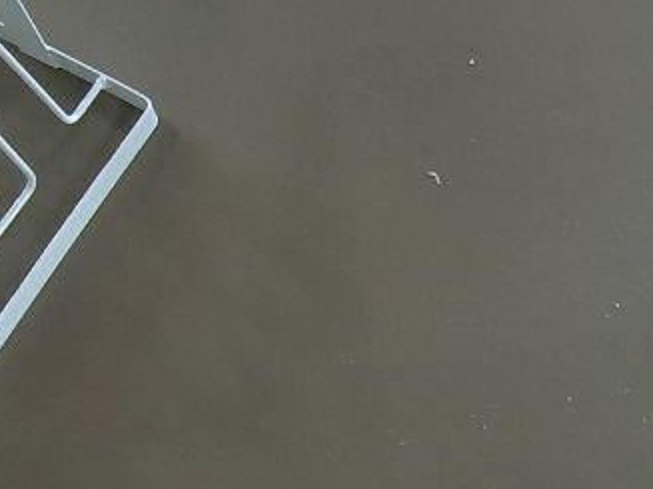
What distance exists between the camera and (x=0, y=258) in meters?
0.419

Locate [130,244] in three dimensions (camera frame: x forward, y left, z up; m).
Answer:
(0.421, 0.085, -0.001)

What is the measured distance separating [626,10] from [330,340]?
0.728 ft

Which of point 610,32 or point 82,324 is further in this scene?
point 610,32

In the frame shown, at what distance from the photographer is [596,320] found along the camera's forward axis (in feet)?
1.309

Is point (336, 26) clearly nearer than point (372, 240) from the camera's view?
No

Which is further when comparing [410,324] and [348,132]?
[348,132]

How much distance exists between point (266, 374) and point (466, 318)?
0.293ft

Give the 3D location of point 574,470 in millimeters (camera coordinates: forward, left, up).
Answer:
(375, -103, -94)

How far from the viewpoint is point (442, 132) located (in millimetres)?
437

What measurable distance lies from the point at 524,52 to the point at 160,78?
0.563 feet

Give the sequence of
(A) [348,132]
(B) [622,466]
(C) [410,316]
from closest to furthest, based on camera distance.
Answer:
(B) [622,466]
(C) [410,316]
(A) [348,132]

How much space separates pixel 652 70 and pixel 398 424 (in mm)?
213

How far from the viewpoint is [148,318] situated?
1.338 ft

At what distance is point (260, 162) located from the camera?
433 millimetres

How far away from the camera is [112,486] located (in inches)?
15.02

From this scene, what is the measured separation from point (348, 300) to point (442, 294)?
0.041 meters

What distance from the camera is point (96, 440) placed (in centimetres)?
38.9

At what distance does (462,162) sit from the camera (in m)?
0.430

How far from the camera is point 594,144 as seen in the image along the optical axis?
43.1 cm

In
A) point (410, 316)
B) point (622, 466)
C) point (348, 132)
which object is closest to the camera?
point (622, 466)

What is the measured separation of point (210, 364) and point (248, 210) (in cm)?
7.2

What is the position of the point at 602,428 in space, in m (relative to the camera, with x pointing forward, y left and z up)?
(0.381, -0.117, -0.078)
